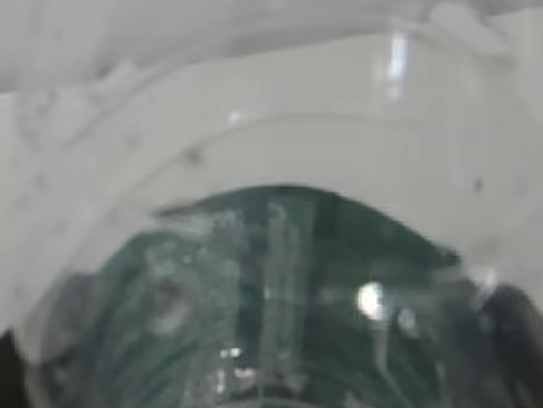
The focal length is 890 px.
### Given 500 millimeters, is the spot at pixel column 426, row 8 nearer the camera than that? (yes/no)
yes

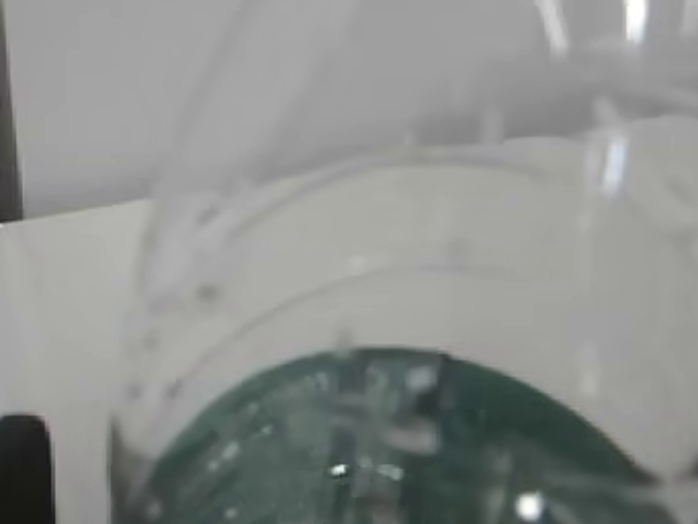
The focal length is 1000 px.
### Given 200 millimeters, is the spot at pixel column 240, row 41 nearer the camera than that? (yes/no)
no

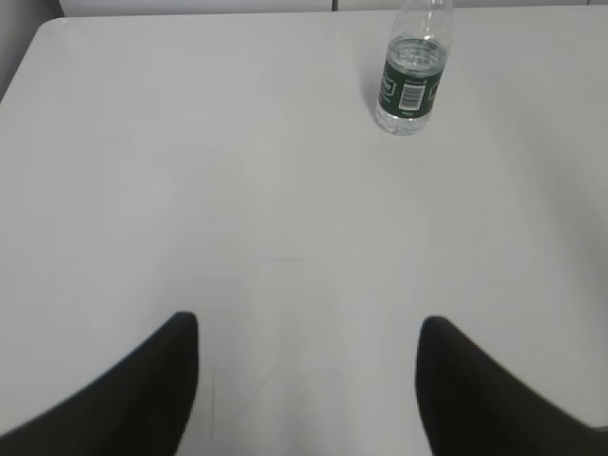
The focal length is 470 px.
### Given 300 millimeters, is the spot at pixel column 9, row 162 nearer the camera than that? (yes/no)
no

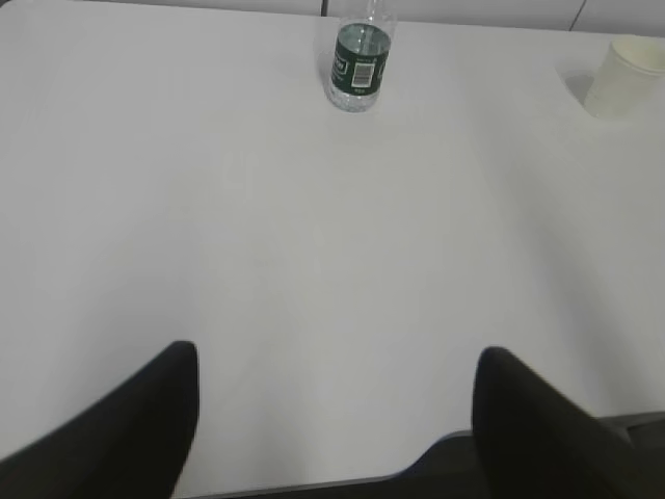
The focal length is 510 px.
### Given 500 millimeters, is the spot at pixel column 11, row 332 nearer the camera than that? (yes/no)
yes

